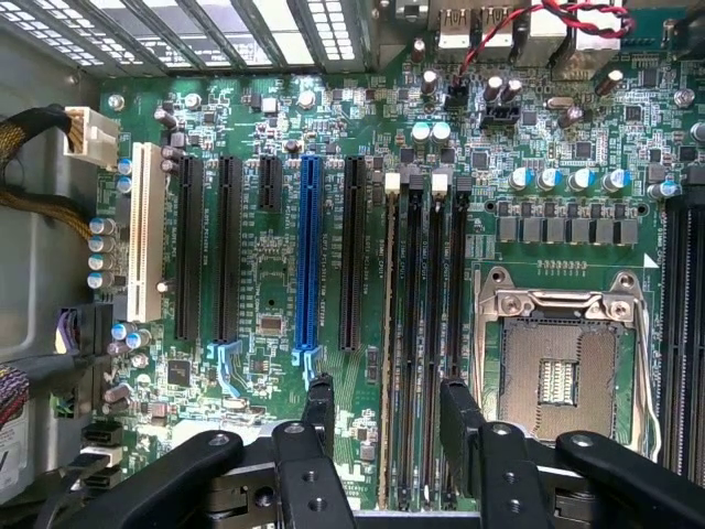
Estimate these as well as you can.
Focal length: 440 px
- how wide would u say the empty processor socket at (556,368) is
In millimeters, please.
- approximately 48 mm
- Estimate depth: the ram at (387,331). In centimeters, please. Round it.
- approximately 20 cm
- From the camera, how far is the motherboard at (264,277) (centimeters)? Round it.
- approximately 21 cm
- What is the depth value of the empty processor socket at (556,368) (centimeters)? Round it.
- approximately 20 cm
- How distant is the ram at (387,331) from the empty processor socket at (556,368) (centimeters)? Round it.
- approximately 8 cm
